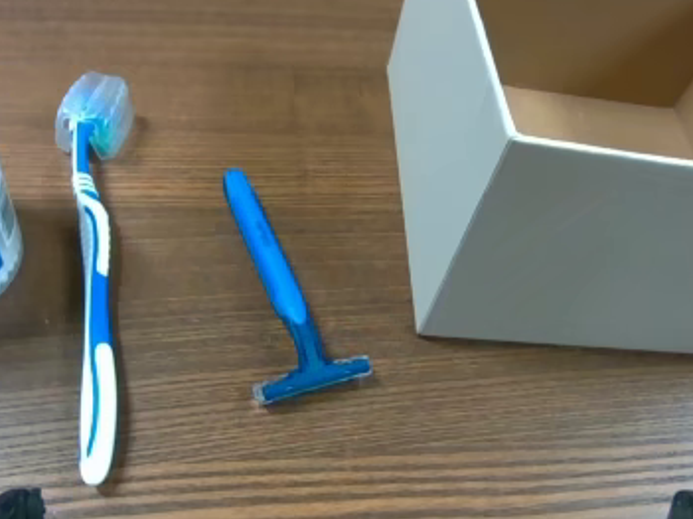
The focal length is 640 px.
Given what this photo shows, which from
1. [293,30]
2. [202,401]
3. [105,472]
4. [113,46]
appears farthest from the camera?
[293,30]

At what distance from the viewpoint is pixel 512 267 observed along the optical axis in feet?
0.762

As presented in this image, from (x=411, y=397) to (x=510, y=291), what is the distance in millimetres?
55

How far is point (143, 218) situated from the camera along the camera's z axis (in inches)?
10.86

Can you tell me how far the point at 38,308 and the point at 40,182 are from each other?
0.219 ft

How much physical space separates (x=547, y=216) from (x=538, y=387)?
78mm

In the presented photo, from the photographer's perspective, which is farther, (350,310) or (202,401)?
(350,310)

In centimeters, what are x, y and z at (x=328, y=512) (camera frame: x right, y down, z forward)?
(-0.6, 8.4, 20.8)

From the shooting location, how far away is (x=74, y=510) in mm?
196

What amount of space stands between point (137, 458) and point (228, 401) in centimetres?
3.6

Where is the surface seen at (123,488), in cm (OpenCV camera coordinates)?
(-7.1, 7.3, 20.2)

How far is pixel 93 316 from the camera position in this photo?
230 mm

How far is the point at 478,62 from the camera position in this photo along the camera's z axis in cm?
21.8

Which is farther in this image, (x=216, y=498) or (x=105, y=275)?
(x=105, y=275)

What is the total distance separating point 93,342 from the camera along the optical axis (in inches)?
8.80

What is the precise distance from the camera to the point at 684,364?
0.273m

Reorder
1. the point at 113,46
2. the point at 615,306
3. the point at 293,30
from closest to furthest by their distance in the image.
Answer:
the point at 615,306, the point at 113,46, the point at 293,30

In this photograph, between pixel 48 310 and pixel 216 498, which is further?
pixel 48 310

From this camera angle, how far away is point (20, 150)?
289mm

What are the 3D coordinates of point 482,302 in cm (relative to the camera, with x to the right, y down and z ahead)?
(5.3, 1.7, 24.7)

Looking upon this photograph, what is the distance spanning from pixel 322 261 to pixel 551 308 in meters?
0.096

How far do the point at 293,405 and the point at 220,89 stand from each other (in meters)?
0.184

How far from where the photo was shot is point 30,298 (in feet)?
0.791
